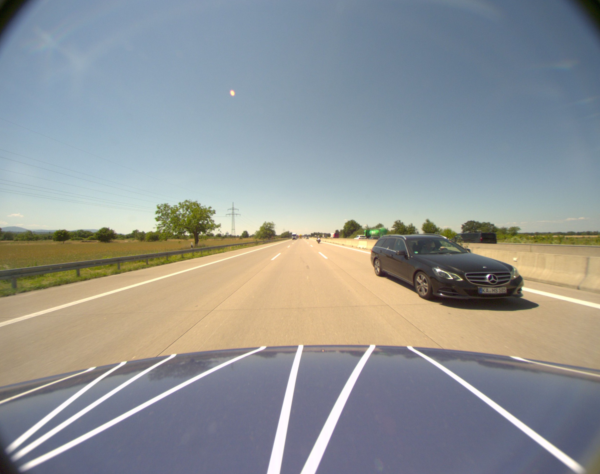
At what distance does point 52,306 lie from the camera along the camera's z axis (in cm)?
569

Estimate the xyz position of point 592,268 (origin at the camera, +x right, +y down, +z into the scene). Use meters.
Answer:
(7.09, 0.78, 5.08)

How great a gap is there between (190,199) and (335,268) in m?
36.9

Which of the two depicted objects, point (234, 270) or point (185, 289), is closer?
point (185, 289)

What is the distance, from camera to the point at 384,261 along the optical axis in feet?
24.8

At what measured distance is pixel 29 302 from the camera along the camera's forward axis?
6.25 m

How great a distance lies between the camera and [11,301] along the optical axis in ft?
20.8

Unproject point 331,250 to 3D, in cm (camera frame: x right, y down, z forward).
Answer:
(356, 148, 2343)

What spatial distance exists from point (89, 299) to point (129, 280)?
2.86 m

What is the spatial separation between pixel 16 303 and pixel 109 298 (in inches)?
97.6

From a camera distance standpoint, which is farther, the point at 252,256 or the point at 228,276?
the point at 252,256

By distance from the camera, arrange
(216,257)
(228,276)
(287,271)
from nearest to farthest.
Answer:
1. (228,276)
2. (287,271)
3. (216,257)

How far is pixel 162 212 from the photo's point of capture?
112ft

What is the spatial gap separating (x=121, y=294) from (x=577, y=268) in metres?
12.9

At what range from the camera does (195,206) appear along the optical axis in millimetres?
37005

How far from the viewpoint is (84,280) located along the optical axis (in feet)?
28.9

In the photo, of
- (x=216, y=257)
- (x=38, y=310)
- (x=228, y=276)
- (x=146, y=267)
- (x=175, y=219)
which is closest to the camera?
(x=38, y=310)

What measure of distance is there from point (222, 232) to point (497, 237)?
42633mm

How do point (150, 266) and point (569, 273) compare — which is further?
point (150, 266)

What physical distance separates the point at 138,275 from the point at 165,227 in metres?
27.8

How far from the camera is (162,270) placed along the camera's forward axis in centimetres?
1182

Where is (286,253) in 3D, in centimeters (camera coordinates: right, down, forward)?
(-132, 164, 2079)

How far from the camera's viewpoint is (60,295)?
22.5 feet
